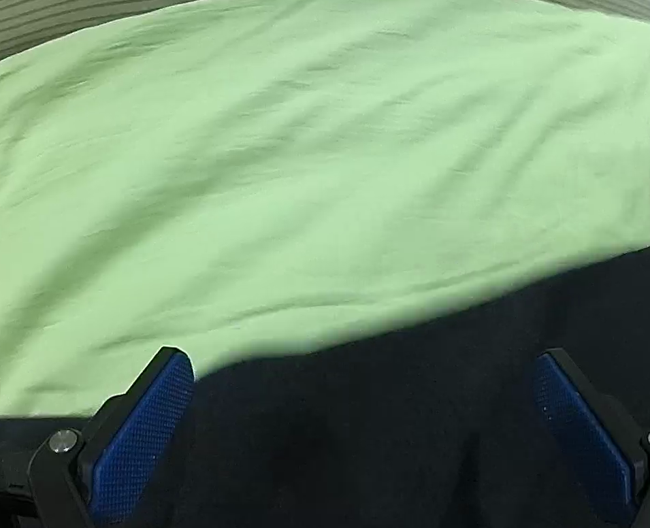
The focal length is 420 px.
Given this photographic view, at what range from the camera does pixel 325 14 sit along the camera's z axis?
0.944 feet

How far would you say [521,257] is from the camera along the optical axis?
25.0cm

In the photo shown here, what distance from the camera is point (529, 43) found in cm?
32.7

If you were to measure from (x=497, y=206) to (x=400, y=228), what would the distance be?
74mm

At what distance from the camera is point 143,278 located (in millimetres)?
207

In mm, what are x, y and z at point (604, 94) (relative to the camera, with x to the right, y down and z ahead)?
(264, -159, 311)

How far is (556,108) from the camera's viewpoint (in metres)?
0.302

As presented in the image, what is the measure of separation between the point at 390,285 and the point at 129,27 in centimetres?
26.3

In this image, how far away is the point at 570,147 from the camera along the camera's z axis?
28.8 cm

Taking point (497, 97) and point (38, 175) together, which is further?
point (497, 97)

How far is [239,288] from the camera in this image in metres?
0.220

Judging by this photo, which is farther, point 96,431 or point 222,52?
point 222,52

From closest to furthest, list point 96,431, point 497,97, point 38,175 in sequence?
point 96,431 → point 38,175 → point 497,97

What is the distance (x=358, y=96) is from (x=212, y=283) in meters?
0.160

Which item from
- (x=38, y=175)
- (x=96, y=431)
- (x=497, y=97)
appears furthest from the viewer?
(x=497, y=97)

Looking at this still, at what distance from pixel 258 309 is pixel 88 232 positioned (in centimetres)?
10.3

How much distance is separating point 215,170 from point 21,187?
5.14 inches

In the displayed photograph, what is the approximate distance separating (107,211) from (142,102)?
0.082 metres

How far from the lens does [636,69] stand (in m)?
0.328

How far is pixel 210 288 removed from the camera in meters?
0.217

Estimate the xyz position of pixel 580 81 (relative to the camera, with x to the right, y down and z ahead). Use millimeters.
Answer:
(238, -169, 315)

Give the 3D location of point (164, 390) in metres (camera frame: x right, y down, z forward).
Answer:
(-0.043, 0.034, 0.103)
